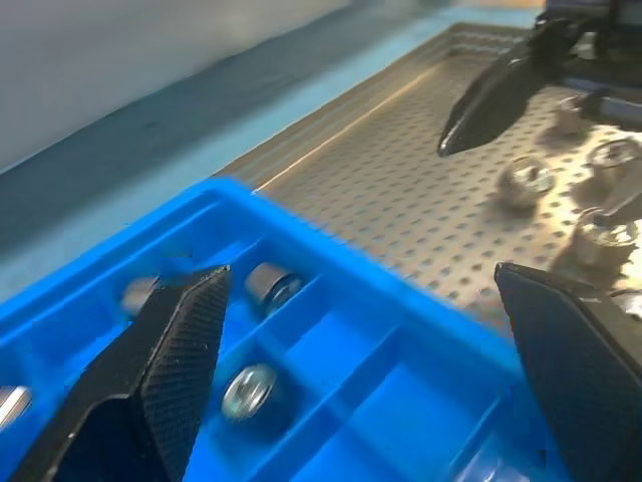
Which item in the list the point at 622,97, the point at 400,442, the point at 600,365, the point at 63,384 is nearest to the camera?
the point at 600,365

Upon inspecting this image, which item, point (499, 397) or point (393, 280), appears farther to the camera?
point (393, 280)

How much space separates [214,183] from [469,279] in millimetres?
196

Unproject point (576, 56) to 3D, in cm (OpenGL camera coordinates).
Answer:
(10.6, 7.8, -15.9)

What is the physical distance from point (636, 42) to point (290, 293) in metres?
0.20

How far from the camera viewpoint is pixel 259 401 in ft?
0.63

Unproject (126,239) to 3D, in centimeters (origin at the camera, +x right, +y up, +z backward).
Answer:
(-13.2, 0.4, -26.4)

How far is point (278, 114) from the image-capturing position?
1.629ft

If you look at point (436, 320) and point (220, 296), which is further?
point (436, 320)

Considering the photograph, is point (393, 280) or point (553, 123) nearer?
point (393, 280)

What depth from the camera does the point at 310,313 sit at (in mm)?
236

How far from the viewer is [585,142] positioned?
1.127 feet

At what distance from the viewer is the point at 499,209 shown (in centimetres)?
30.3

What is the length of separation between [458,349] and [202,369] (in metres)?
0.12

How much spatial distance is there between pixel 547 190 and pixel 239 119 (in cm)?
37.2

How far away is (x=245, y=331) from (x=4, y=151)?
0.46 metres

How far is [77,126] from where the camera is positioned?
21.08 inches

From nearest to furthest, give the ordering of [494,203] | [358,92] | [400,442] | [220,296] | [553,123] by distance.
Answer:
[220,296] < [400,442] < [494,203] < [553,123] < [358,92]

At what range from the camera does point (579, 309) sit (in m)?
0.07

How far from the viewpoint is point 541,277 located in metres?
0.09

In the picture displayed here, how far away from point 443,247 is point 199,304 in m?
0.23

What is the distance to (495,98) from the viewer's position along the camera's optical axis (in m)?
0.16

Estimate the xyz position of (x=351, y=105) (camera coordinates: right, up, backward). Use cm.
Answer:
(3.4, 15.6, -43.8)
